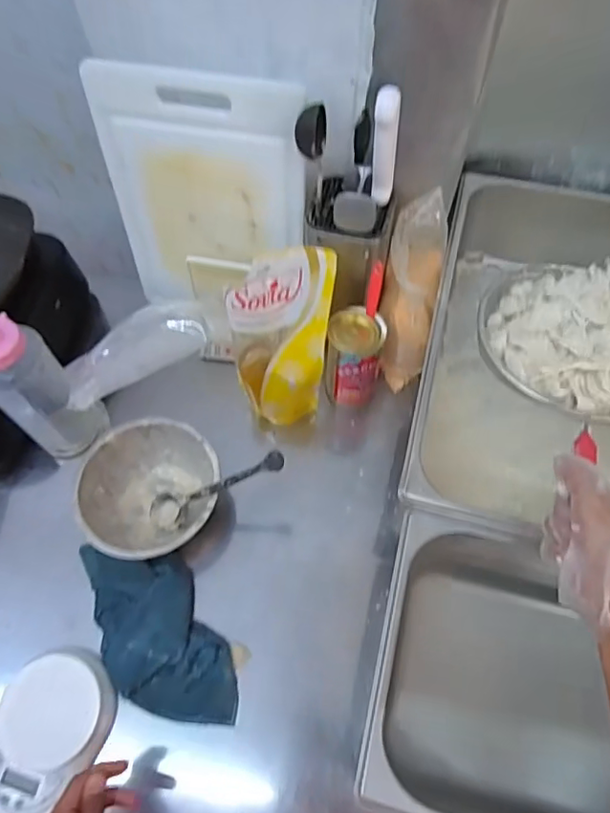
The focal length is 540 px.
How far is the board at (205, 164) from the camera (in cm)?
68.6
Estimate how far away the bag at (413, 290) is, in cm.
71.5
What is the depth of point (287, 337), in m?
0.647
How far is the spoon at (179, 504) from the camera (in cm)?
64.4
